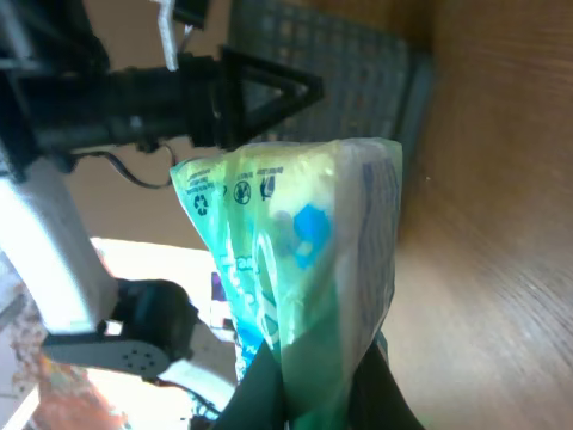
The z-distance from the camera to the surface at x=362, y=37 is 51.5 cm.
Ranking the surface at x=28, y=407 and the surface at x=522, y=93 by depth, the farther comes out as the surface at x=28, y=407.
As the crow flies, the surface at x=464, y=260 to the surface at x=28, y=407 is 424.9 cm.
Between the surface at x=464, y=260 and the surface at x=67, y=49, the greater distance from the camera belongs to the surface at x=464, y=260.
